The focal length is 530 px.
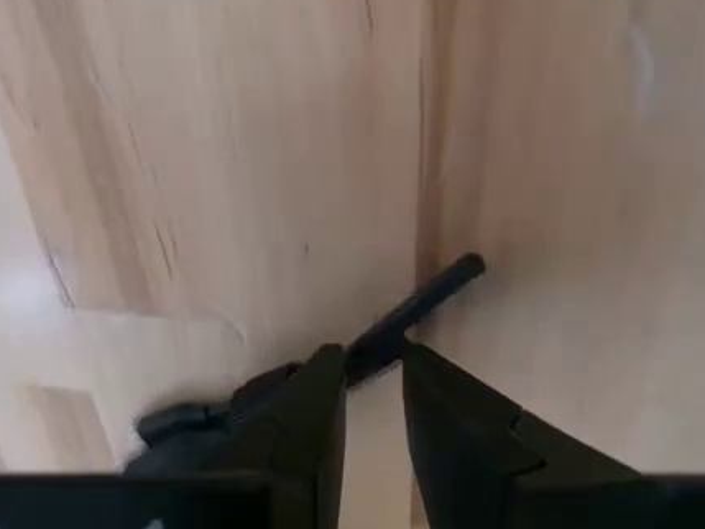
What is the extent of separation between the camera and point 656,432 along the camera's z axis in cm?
12.6

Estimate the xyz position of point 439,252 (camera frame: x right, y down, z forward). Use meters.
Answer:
(0.019, -0.003, 0.117)

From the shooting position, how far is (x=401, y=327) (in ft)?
0.398

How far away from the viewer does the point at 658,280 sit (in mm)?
111

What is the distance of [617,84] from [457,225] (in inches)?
1.51

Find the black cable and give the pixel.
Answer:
(388, 332)

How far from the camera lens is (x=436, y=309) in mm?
123

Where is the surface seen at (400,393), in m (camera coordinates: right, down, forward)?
(0.012, 0.033, 0.135)

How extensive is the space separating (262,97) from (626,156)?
2.83 inches

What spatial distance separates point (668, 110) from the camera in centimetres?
9.8

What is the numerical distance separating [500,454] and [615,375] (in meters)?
0.071

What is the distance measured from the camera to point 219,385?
14.5 centimetres

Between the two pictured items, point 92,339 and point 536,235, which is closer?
point 536,235

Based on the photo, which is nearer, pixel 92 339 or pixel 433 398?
pixel 433 398

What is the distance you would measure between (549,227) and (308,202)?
5.1cm

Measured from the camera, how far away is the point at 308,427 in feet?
0.226

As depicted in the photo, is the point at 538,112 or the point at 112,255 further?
the point at 112,255

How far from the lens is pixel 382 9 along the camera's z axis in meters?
0.099
